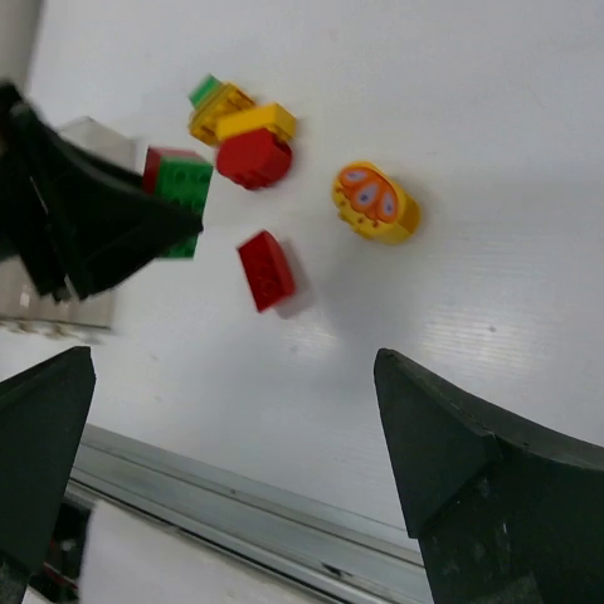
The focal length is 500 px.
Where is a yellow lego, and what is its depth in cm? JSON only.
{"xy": [272, 116], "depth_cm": 40.7}
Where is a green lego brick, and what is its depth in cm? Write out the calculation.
Location: (210, 84)
Edge pixels: (191, 103), (215, 79)
Apparent size = √((215 - 191)² + (103 - 79)²) = 34 px
Physical size ≈ 3.2 cm
Distance from the camera = focal length · physical size / apparent size = 500 · 3.2 / 34 = 47.1 cm
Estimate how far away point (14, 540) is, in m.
0.102
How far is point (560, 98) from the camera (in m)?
0.305
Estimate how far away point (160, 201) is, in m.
0.271
